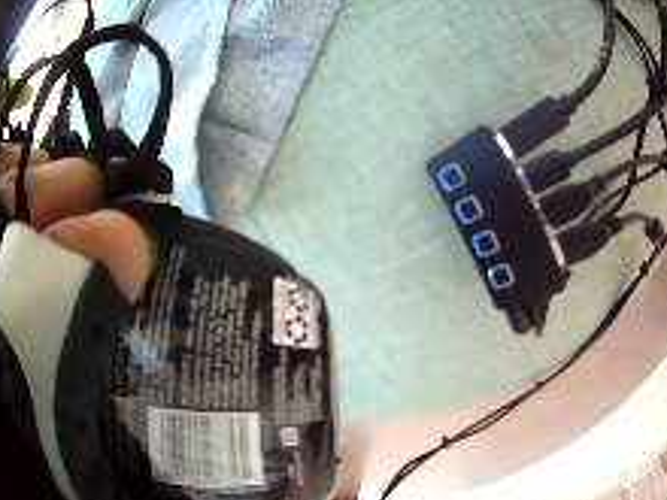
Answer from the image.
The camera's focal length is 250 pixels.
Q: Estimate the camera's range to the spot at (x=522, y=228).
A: Close to 8.8 centimeters.
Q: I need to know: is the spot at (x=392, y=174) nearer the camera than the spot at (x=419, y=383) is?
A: Yes
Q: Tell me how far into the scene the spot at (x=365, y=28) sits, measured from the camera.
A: It's about 10.6 centimeters away.
